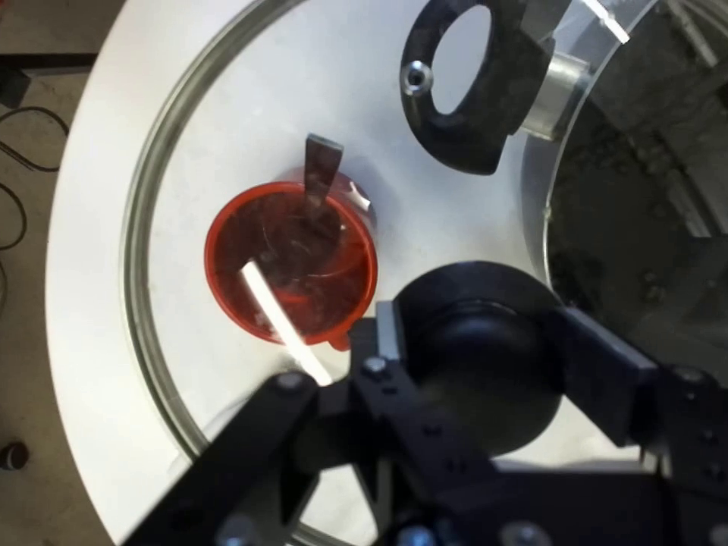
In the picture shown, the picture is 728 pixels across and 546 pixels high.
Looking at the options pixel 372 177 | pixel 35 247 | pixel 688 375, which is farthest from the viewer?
pixel 35 247

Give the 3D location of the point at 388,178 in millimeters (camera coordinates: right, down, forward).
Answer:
(16, -61, 358)

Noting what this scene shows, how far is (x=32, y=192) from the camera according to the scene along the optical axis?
116.3 cm

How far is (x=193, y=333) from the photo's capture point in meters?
0.41

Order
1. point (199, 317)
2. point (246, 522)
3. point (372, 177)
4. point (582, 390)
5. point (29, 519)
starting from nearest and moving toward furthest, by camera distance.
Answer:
point (246, 522), point (582, 390), point (372, 177), point (199, 317), point (29, 519)

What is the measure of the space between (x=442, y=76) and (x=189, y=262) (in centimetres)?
21.3

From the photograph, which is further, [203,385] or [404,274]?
[203,385]

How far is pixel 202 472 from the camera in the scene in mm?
91

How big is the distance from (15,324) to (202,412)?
1.07 metres

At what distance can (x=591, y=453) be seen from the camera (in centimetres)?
41.9

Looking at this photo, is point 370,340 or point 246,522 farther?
point 370,340

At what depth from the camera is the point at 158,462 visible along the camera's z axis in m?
0.46

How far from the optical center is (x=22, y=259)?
121.9 centimetres

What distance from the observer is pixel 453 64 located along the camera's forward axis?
13.25 inches

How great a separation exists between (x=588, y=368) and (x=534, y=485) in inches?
2.63

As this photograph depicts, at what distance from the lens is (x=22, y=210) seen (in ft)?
3.87

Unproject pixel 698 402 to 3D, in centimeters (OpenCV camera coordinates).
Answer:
(6.7, 2.6, 11.0)

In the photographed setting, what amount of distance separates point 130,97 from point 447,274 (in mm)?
287

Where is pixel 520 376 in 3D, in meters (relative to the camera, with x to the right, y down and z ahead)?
(0.042, 0.028, 0.150)

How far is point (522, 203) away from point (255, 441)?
294 millimetres

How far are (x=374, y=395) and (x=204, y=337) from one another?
0.32 metres

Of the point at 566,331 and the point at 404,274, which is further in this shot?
the point at 404,274

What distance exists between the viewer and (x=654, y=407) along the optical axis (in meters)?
0.11
